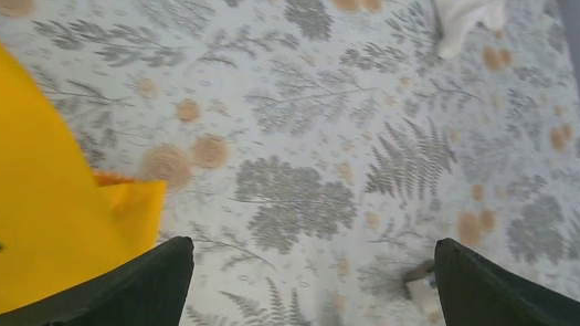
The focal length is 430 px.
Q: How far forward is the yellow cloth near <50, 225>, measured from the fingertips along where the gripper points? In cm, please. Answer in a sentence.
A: In the pointing direction, the distance still to close between the jaws and the yellow cloth near <50, 225> is 5.4 centimeters.
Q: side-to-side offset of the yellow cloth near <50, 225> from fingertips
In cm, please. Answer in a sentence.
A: The left/right displacement of the yellow cloth near <50, 225> relative to the tool tip is 14.5 centimeters left.
